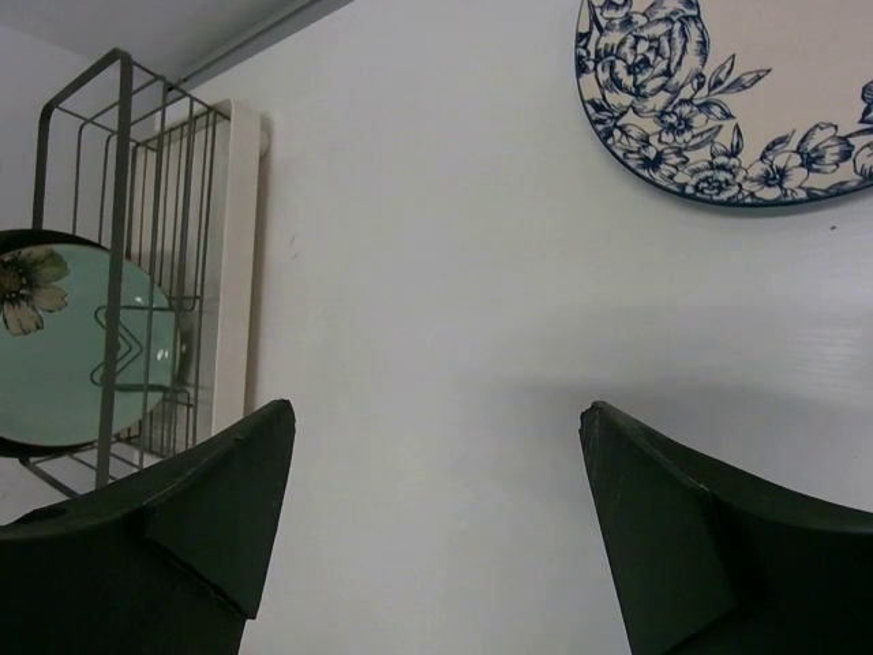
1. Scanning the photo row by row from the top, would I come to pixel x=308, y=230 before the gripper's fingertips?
Yes.
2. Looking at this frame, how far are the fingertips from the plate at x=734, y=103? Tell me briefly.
Distance from the fingertips to the plate at x=734, y=103: 240 millimeters.
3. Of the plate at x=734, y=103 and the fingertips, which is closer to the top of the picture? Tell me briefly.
The plate at x=734, y=103 is nearer the top of the picture than the fingertips.
